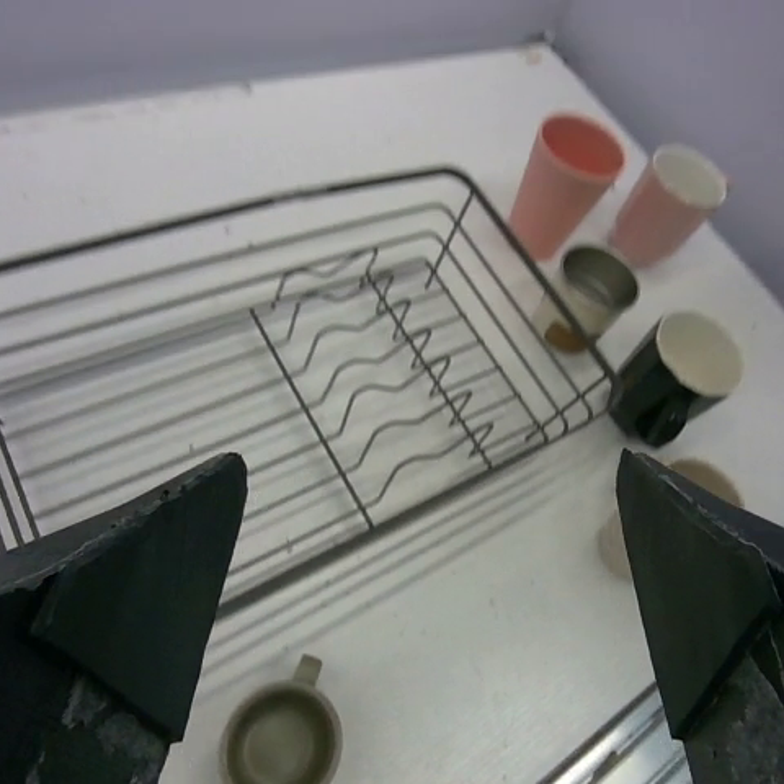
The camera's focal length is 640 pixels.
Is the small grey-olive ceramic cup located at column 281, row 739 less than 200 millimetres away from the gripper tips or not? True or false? False.
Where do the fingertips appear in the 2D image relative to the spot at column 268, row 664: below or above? Above.
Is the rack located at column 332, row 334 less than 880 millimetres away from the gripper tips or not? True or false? True.
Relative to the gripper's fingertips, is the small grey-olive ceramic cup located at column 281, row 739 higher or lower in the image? Lower.
